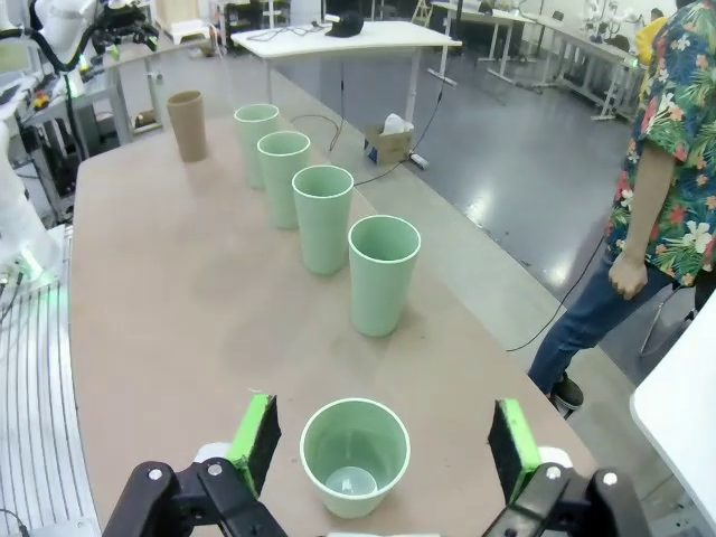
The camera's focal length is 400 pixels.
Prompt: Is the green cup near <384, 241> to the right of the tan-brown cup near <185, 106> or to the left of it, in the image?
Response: right

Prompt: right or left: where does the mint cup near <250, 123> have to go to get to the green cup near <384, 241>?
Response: right

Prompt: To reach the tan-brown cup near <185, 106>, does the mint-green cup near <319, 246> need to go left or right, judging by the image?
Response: left

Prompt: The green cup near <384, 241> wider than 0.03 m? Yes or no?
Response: yes

